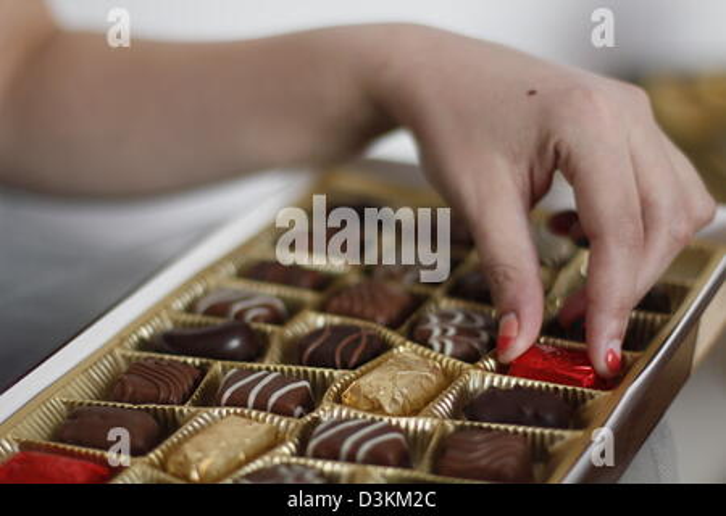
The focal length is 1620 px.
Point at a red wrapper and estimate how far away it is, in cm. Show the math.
Location: (559, 368)
Edge pixels: (515, 360), (612, 382)
Size in pixels = sqrt((612 - 515)**2 + (382 - 360)**2) = 99 px
True size ~ 3.2 cm
Depth = focal length * true size / size in pixels = 1620 * 3.2 / 99 = 52.4 cm
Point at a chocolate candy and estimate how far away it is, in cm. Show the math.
Location: (221, 449)
Edge pixels: (166, 470), (275, 428)
Size in pixels = sqrt((275 - 166)**2 + (470 - 428)**2) = 117 px
True size ~ 3.4 cm
Depth = focal length * true size / size in pixels = 1620 * 3.4 / 117 = 47.1 cm
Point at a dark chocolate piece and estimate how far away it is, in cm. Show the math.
Location: (212, 342)
Edge pixels: (154, 341), (262, 342)
Size in pixels = sqrt((262 - 154)**2 + (342 - 341)**2) = 108 px
True size ~ 3.6 cm
Depth = focal length * true size / size in pixels = 1620 * 3.6 / 108 = 54.0 cm
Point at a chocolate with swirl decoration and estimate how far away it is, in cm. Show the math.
Location: (360, 442)
Edge pixels: (310, 437), (407, 447)
Size in pixels = sqrt((407 - 310)**2 + (447 - 437)**2) = 98 px
True size ~ 2.8 cm
Depth = focal length * true size / size in pixels = 1620 * 2.8 / 98 = 46.3 cm
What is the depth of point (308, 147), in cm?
63.9
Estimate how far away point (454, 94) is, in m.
0.55
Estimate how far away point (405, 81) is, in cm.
56.3
